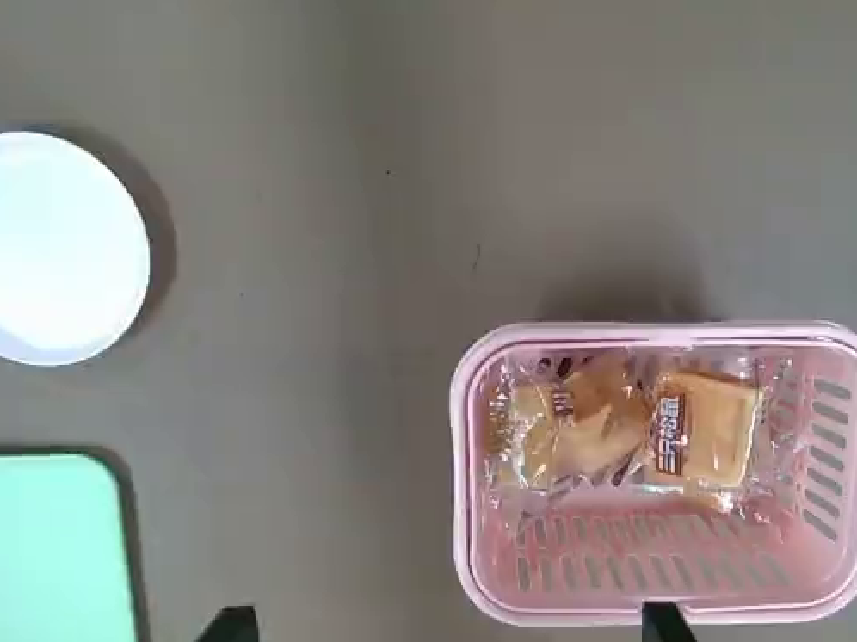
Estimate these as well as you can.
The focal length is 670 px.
**How far is the small pink basket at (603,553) from my fingertips? I need it in cm. Answer in JSON.**
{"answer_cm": 37.7}

